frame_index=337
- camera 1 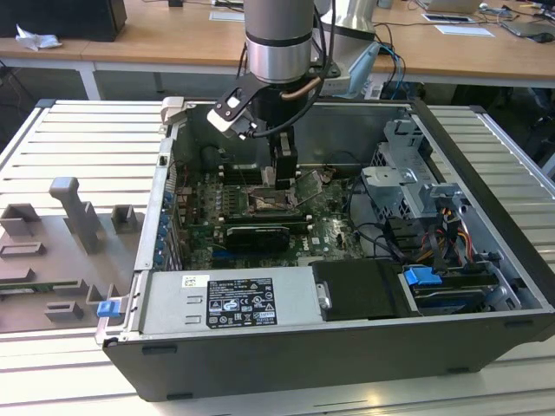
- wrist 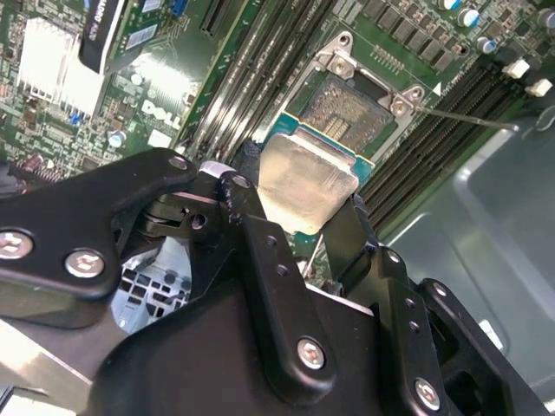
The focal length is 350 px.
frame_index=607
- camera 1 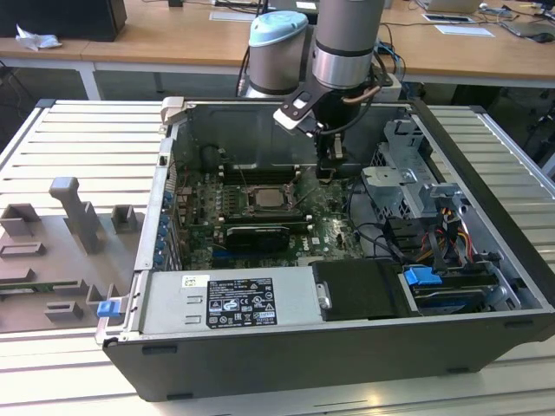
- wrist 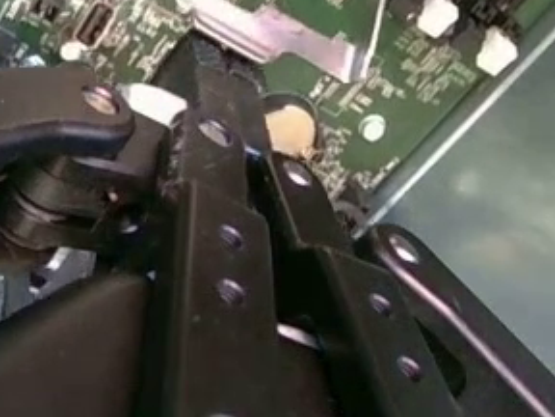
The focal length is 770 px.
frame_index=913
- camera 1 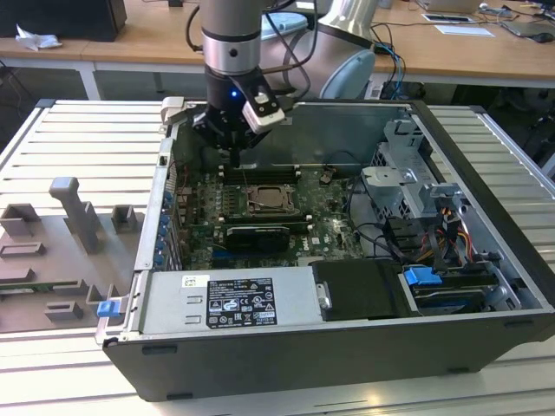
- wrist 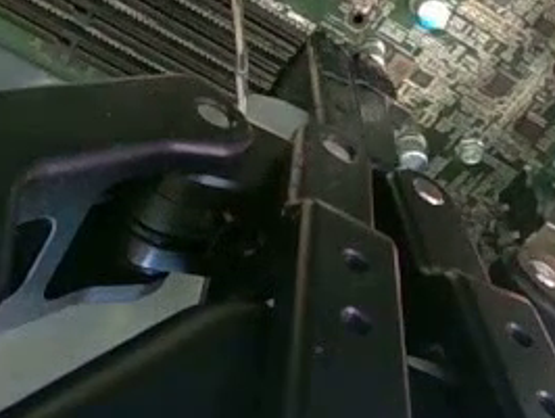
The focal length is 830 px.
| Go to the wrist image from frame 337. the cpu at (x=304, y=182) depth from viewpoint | 14 cm |
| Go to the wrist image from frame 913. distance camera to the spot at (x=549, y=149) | 23 cm |
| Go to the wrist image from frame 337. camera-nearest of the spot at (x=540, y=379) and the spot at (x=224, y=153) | the spot at (x=540, y=379) |
